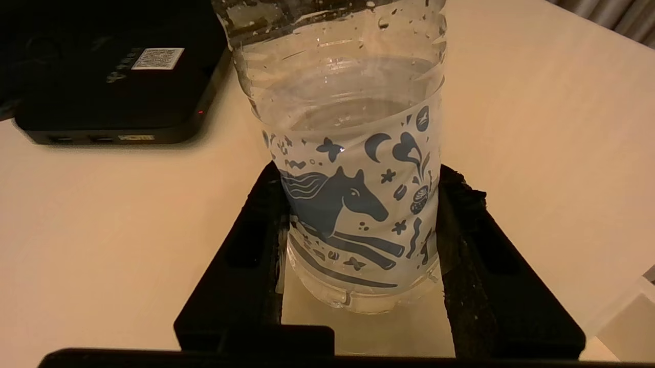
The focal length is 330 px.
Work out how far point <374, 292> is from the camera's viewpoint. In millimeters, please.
114
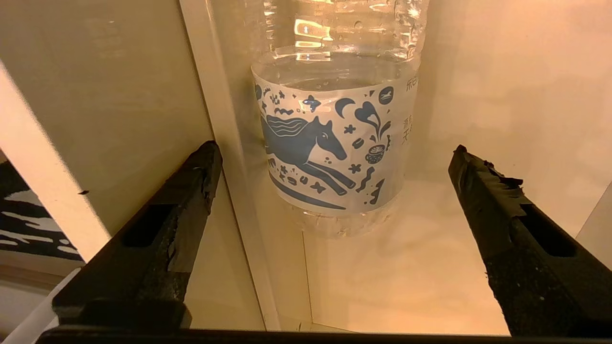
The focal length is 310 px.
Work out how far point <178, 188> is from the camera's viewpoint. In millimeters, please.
91
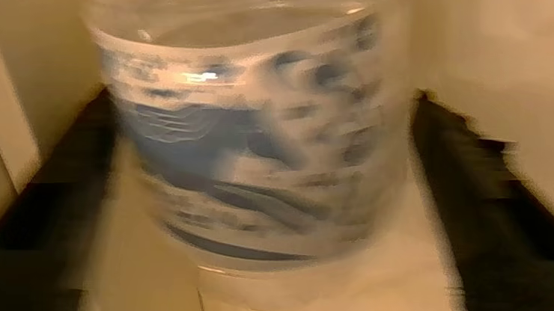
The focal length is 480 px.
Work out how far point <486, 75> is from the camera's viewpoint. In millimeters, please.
145
